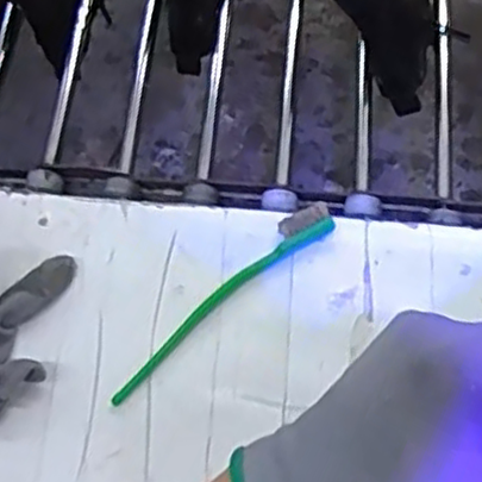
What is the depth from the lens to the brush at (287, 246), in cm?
50.1
